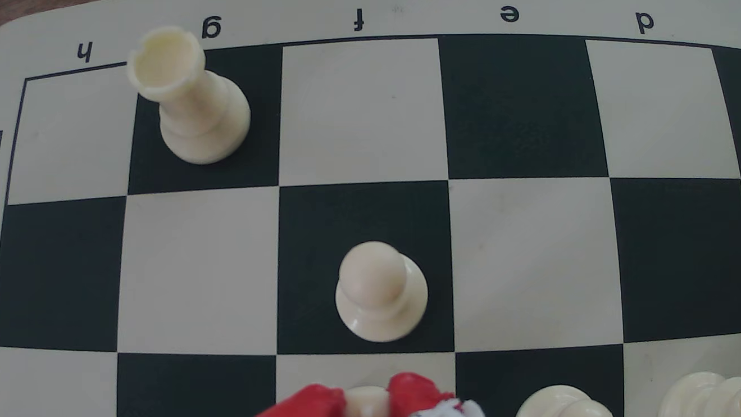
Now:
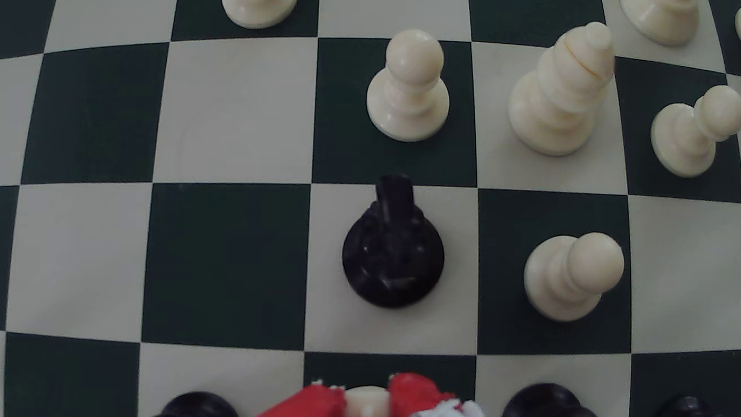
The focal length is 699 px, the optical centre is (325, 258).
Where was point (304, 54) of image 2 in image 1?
[441, 375]
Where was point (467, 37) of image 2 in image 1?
[618, 339]
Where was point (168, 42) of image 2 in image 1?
[275, 356]
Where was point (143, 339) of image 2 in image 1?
out of view
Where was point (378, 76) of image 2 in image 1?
[528, 409]
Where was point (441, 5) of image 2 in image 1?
[592, 297]
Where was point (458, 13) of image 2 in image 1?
[610, 306]
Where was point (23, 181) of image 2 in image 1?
out of view
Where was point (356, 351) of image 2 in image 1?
out of view
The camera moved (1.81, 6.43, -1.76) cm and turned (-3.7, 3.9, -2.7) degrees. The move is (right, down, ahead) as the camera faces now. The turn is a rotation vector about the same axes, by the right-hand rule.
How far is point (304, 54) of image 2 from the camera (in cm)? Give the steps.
Match in image 1: (441, 375)
Lens distortion: too large to triangulate
Estimated depth: about 15.9 cm
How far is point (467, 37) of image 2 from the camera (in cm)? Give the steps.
Match in image 1: (618, 339)
Lens distortion: too large to triangulate
Estimated depth: about 15.8 cm
